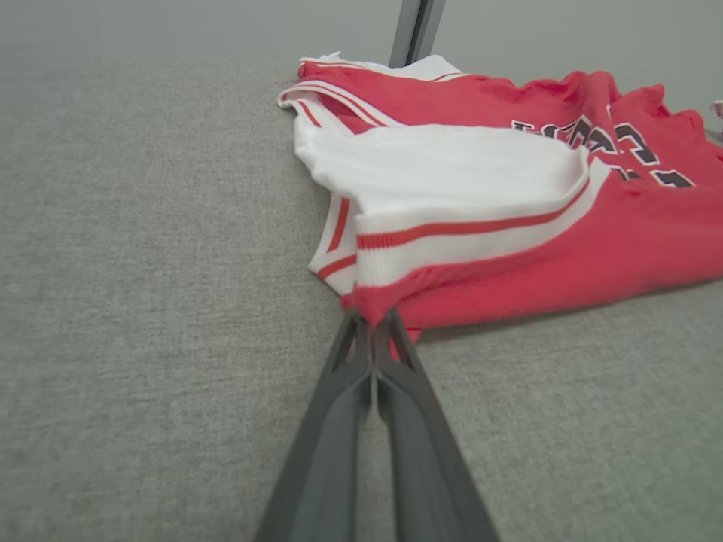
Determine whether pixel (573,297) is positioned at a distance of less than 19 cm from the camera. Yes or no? Yes.
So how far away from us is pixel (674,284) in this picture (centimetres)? ~16.1 cm.
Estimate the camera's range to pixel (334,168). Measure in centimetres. ~15.0 cm.
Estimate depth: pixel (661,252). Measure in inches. ~6.1 in.
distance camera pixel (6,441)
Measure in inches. ~3.3 in.
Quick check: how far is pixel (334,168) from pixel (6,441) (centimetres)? ~12.8 cm.
